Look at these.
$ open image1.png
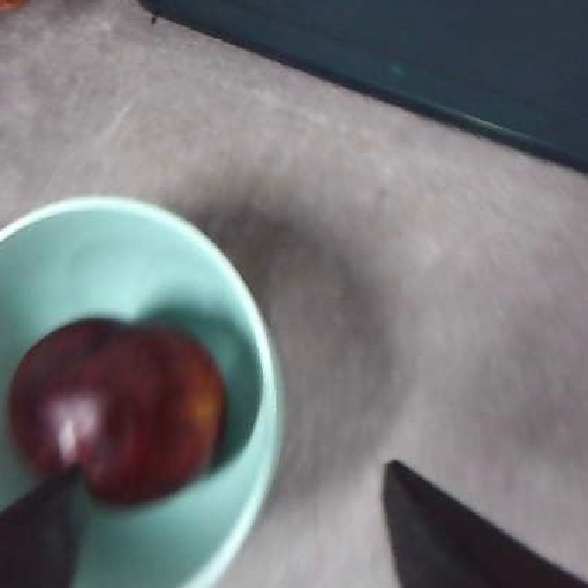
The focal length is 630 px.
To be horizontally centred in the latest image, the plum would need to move right.
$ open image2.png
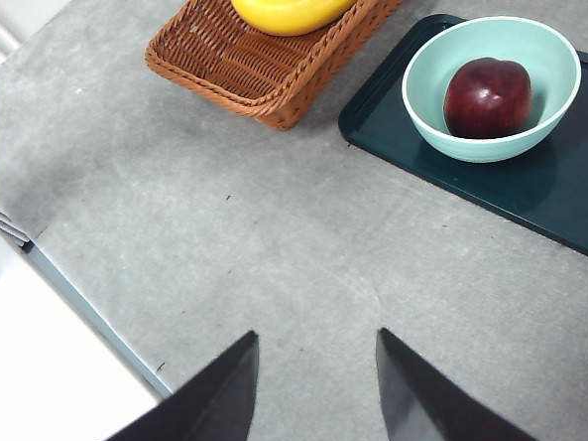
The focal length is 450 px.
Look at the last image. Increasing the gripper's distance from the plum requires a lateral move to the left.
